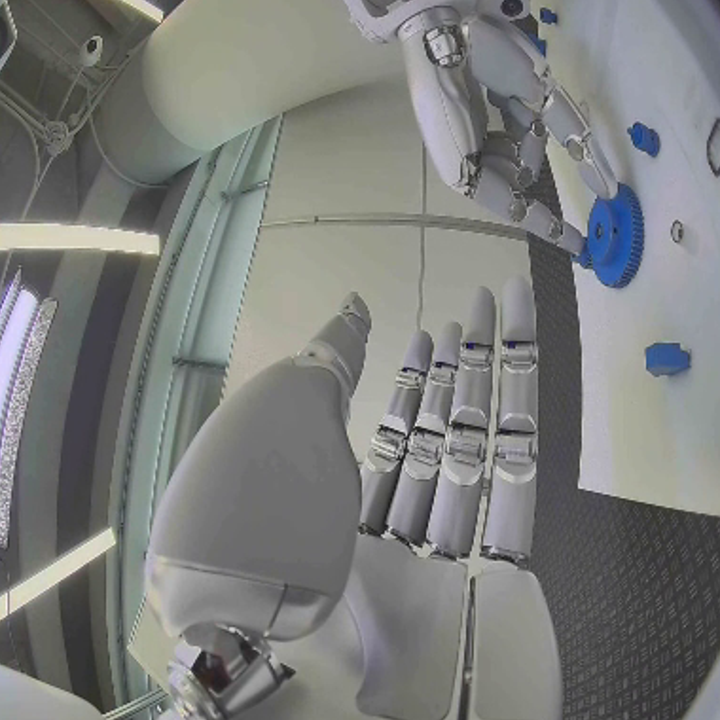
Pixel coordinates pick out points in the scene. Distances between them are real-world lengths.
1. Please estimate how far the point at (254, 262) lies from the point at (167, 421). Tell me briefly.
About 122.7 centimetres apart.
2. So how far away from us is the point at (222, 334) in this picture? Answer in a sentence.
It's about 168.1 centimetres away.
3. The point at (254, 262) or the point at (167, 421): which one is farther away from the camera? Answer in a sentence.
That's the point at (167, 421).
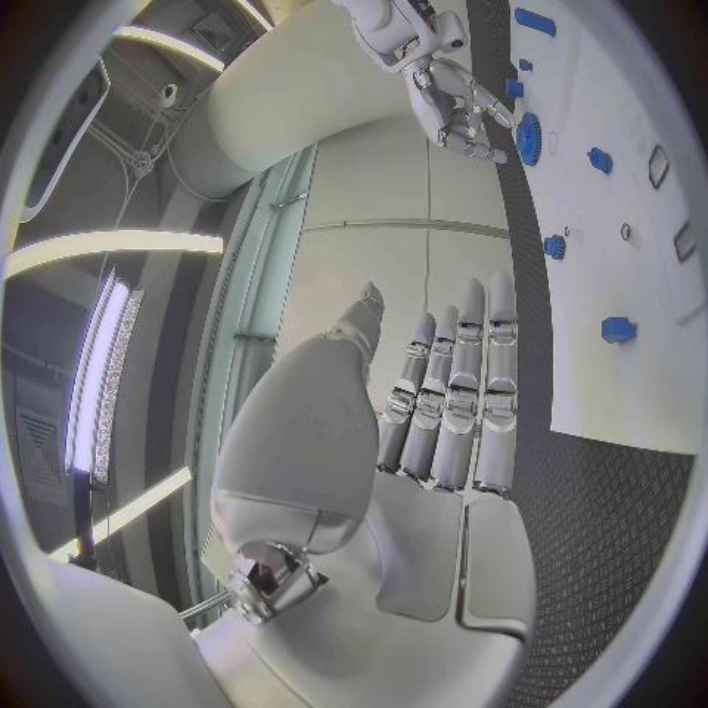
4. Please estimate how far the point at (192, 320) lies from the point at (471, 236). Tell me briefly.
About 209.8 centimetres apart.
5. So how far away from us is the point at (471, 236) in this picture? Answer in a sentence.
It's about 81.8 centimetres away.
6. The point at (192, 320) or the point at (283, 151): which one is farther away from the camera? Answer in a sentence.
That's the point at (192, 320).
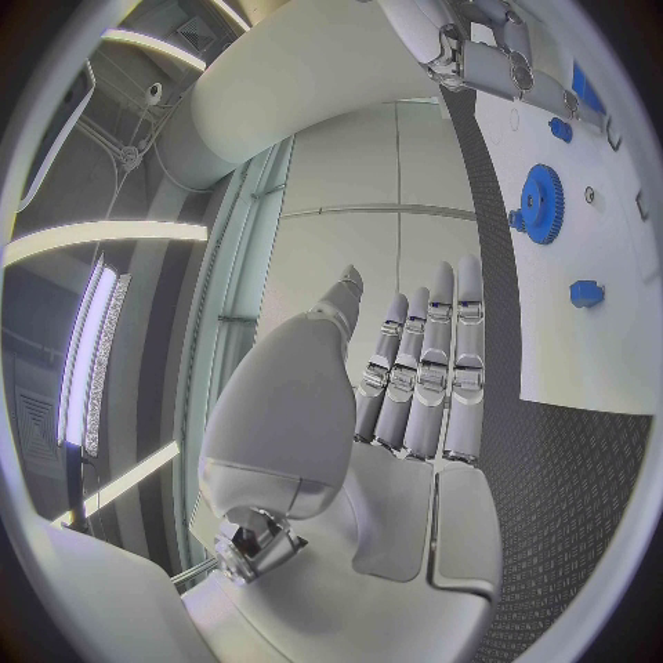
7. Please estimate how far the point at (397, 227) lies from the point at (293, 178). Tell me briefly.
About 87.1 centimetres apart.
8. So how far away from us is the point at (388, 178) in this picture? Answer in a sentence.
It's about 93.3 centimetres away.
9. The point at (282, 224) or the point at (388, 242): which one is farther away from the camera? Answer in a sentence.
That's the point at (282, 224).
